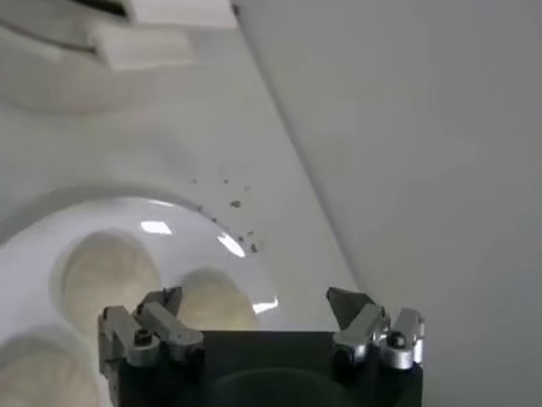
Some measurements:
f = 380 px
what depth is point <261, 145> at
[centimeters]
Somewhere near 48.5 cm.
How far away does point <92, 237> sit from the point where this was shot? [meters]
Maybe 0.307 m.
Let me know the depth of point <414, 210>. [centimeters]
Around 50.7 cm.
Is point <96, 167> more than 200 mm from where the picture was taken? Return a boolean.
true
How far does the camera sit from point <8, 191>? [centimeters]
Estimated at 28.6 cm.
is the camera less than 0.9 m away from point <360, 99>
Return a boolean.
true
